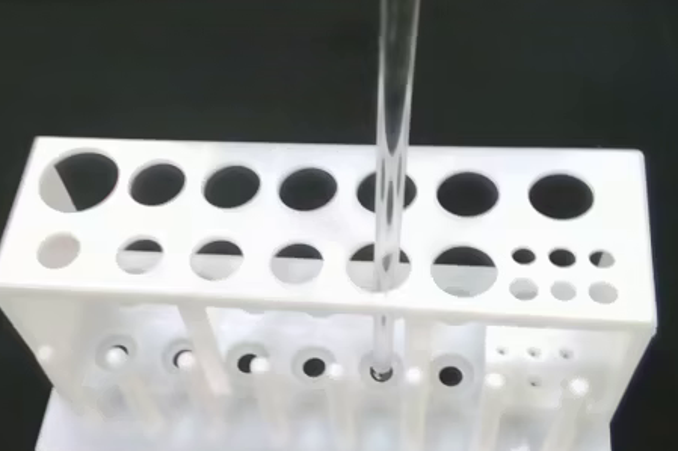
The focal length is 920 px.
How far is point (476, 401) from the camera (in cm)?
37.3
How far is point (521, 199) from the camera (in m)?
0.321
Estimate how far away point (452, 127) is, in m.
0.458
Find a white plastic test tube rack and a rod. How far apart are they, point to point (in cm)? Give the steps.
White plastic test tube rack: pixel (181, 282), depth ~ 31.9 cm
Rod: pixel (387, 204), depth ~ 26.4 cm
Difference in the image plane ~ 6.7 cm
Depth difference = 31.9 - 26.4 = 5.5 cm
Total distance = sqrt(difference in the image plane**2 + depth difference**2) = sqrt(6.7**2 + 5.5**2) = 8.7 cm
